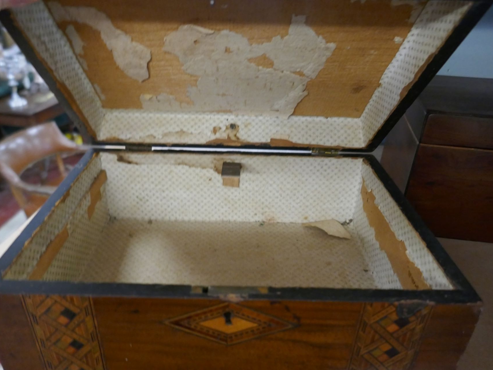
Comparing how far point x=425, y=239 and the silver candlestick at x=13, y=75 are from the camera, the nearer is point x=425, y=239.
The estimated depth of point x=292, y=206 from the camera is 45.0 inches.
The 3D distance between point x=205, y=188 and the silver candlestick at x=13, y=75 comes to 54.7 inches.
